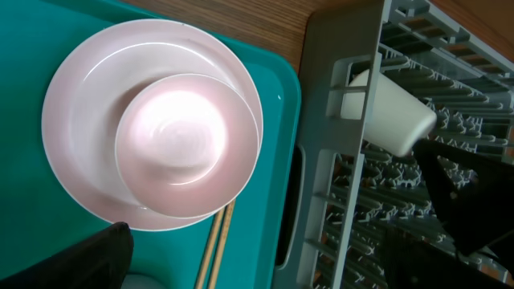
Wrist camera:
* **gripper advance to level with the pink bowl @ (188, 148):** 15.7 cm
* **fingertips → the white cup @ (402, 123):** 22.6 cm
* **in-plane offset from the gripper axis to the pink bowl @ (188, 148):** Left: 6.8 cm / down: 4.3 cm
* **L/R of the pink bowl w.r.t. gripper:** Left
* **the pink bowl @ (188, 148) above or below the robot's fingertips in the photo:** Above
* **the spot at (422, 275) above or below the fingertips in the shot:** Below
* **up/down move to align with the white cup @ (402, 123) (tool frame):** Down: 2.2 cm
